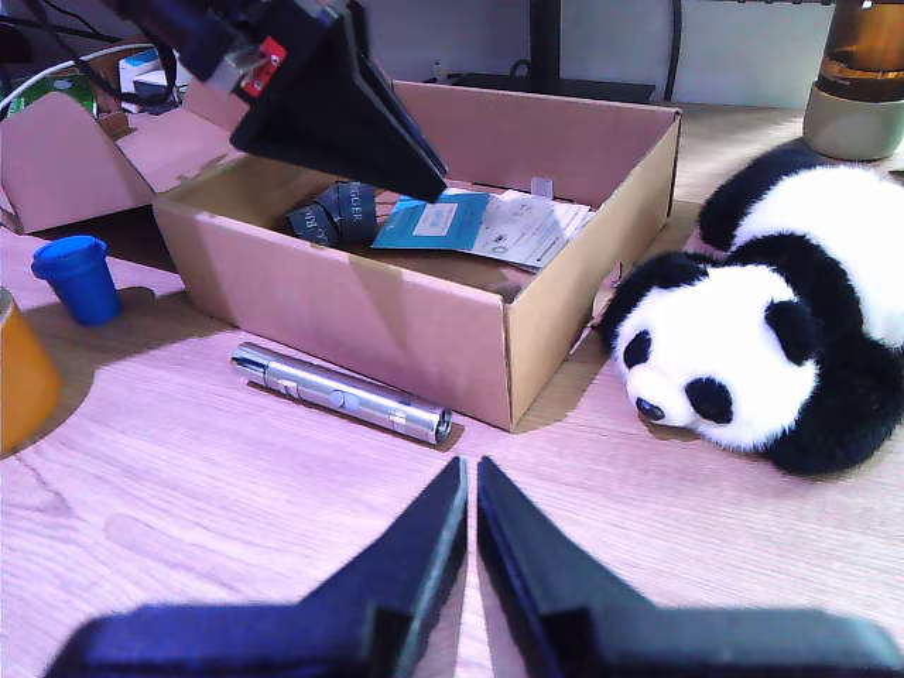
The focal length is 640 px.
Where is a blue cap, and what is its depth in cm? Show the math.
Location: (71, 262)
Endpoints: (64, 237), (85, 324)
Apparent size = √((85 − 64)² + (324 − 237)²) = 89 px
Physical size ≈ 4.7 cm
Depth = focal length × physical size ÷ apparent size = 640 × 4.7 ÷ 89 = 33.8 cm
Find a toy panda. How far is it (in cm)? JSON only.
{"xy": [760, 346], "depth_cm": 23.0}
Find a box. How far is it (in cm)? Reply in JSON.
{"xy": [469, 332], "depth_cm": 24.7}
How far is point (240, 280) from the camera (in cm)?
31.5
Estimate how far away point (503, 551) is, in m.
0.09
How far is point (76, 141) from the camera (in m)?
0.34
